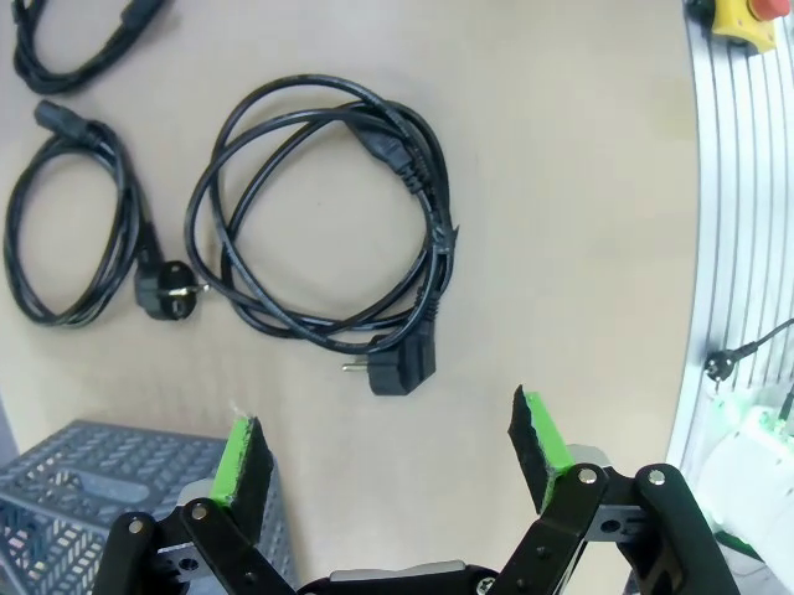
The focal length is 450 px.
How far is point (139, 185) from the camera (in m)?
0.260
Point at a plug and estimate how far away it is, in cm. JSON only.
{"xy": [398, 368], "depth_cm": 25.4}
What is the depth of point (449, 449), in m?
0.301
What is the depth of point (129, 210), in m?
0.254
